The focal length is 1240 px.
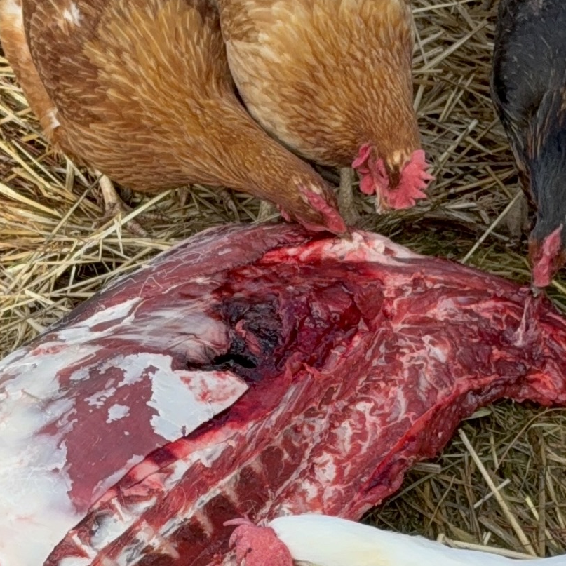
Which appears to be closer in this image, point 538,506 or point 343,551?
point 343,551

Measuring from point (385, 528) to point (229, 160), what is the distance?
97cm

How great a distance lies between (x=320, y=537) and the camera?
236 cm

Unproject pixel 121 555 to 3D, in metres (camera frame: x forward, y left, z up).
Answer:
(2.57, 0.34, -0.56)

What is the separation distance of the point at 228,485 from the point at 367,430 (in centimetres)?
35

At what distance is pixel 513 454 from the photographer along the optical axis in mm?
3151

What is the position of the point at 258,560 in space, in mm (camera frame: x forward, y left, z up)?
(2401, 49, -530)

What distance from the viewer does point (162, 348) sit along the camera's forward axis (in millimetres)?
2756

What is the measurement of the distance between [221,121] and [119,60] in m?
0.31

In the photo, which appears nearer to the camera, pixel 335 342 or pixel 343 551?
pixel 343 551

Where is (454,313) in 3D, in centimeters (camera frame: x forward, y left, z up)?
(296, -40, -7)

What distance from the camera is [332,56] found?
3.10 m

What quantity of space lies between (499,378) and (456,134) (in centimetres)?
102

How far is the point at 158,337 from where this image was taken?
278 centimetres

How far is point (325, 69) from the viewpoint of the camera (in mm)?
3102

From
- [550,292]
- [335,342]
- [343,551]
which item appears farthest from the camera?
[550,292]

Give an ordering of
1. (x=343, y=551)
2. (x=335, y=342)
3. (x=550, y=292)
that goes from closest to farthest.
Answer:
(x=343, y=551), (x=335, y=342), (x=550, y=292)

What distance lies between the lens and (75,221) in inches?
138

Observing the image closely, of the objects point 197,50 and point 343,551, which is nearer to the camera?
point 343,551

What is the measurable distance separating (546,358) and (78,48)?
1400 mm

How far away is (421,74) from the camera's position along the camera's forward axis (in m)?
3.82

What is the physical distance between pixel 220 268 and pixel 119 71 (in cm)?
60

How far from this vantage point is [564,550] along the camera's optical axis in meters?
3.00
